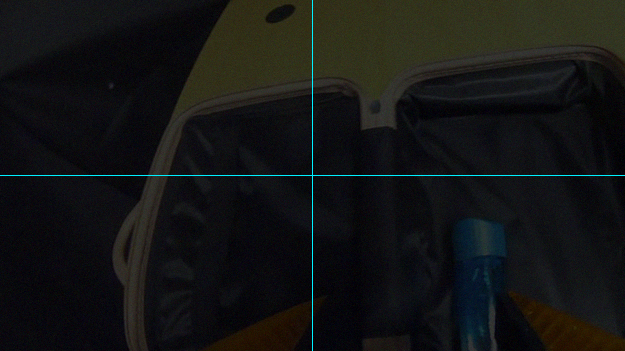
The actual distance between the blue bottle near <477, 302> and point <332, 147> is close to 7.0 inches.
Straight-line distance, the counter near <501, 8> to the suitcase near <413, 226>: 14.6 inches.
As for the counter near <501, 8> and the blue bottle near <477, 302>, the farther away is the counter.
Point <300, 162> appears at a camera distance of 11.8 inches.
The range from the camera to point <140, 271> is 11.7 inches.
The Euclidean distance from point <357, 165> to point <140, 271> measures 9.3 inches.
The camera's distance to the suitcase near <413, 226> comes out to 9.4 inches.
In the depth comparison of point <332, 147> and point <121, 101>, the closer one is point <332, 147>.
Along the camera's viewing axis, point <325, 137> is 11.8 inches out.
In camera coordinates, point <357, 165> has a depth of 10.4 inches.
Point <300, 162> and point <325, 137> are 1.3 inches apart.
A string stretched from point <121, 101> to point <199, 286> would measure 21.3 inches.
